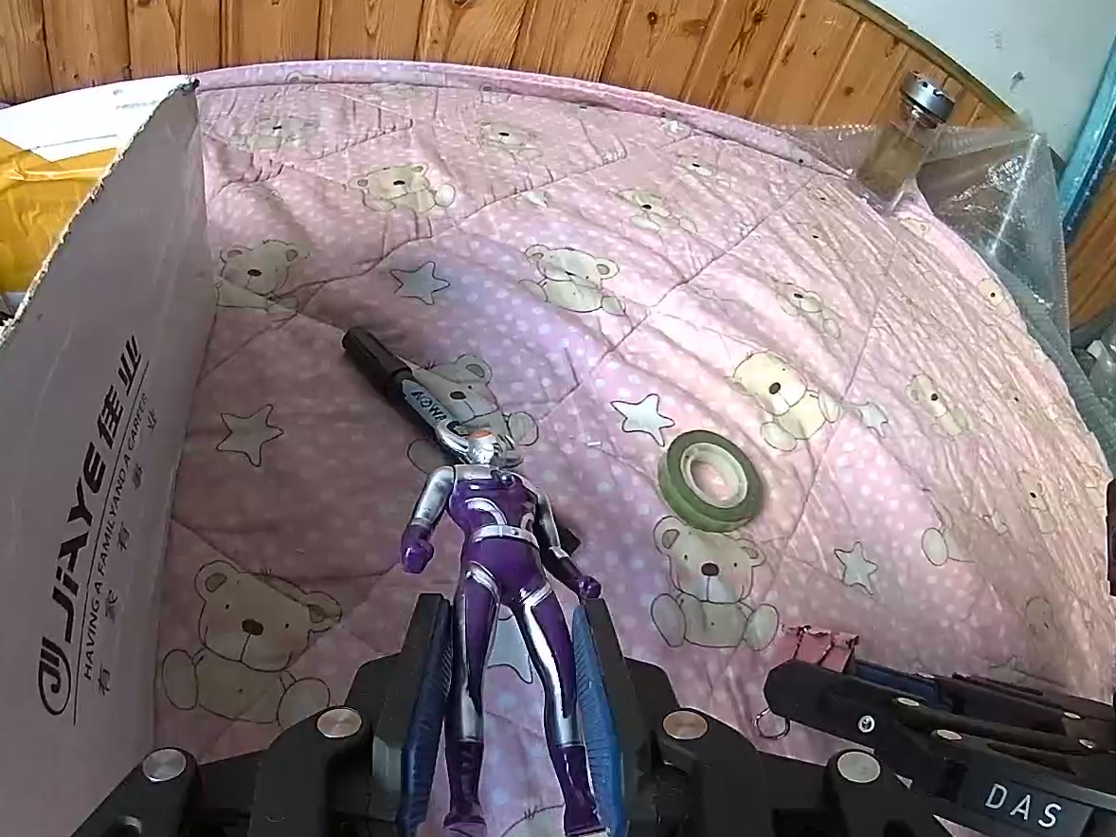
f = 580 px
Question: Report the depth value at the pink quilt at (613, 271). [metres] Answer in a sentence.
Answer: From the lens, the pink quilt at (613, 271) is about 0.323 m away.

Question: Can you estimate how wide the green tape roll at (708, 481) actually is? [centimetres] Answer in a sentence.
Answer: The green tape roll at (708, 481) is roughly 5.0 cm across.

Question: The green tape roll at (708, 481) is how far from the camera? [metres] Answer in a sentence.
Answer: The green tape roll at (708, 481) lies at roughly 0.252 m from the camera.

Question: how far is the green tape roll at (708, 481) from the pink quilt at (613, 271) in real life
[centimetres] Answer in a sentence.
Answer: The Euclidean distance from the pink quilt at (613, 271) to the green tape roll at (708, 481) measures 14.1 cm.

